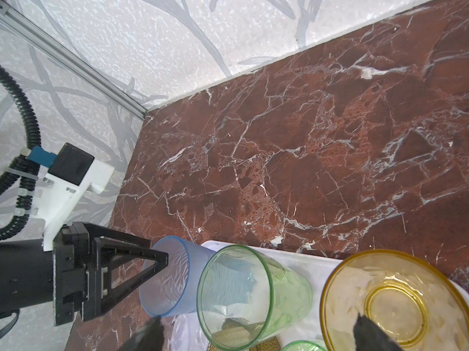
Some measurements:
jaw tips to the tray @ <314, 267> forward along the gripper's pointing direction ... 0.174m
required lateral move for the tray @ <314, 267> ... right
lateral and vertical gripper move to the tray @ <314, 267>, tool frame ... right 0.077m, down 0.127m
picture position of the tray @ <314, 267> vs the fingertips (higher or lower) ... higher
